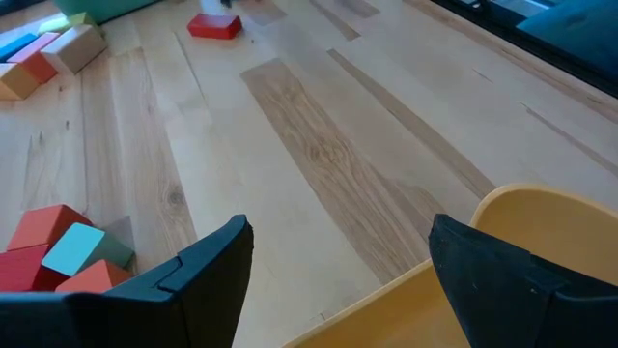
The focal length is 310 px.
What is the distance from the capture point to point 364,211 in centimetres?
21.4

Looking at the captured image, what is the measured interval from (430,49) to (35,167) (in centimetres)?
39.7

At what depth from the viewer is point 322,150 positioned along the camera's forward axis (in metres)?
0.252

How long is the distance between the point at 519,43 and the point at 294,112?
0.225 metres

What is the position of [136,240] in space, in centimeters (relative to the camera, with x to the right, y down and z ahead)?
(-12.8, 4.7, 22.8)

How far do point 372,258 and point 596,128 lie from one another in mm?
194

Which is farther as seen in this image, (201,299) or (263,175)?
(263,175)

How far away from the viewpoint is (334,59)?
0.320 m

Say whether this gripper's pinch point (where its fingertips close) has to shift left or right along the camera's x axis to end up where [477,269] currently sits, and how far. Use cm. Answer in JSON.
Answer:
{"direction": "right", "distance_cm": 3.2}

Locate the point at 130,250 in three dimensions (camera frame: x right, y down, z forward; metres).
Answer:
(-0.127, 0.052, 0.218)

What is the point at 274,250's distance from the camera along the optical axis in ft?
0.678

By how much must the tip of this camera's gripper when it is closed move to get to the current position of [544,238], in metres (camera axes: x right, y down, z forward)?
(0.079, 0.005, 0.009)

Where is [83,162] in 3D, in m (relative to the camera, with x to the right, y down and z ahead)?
(-0.211, -0.012, 0.287)

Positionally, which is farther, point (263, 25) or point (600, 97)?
point (263, 25)

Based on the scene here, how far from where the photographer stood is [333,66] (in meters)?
0.314

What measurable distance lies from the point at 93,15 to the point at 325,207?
46.9 centimetres

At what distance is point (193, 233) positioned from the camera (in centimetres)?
22.4

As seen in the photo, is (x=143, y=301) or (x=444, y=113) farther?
(x=444, y=113)

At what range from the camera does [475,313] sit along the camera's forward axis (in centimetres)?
8.1

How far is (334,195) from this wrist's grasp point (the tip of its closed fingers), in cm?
11.5

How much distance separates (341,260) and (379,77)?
0.180 meters

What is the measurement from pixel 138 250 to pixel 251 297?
9.5 cm

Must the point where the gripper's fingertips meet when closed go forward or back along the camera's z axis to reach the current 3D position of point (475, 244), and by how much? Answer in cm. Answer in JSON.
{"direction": "back", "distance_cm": 2.9}

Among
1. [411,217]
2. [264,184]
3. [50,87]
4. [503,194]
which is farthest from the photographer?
[50,87]

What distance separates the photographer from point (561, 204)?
109 mm

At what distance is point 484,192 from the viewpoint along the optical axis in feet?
0.686

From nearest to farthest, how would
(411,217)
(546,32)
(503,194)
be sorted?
(503,194) < (411,217) < (546,32)
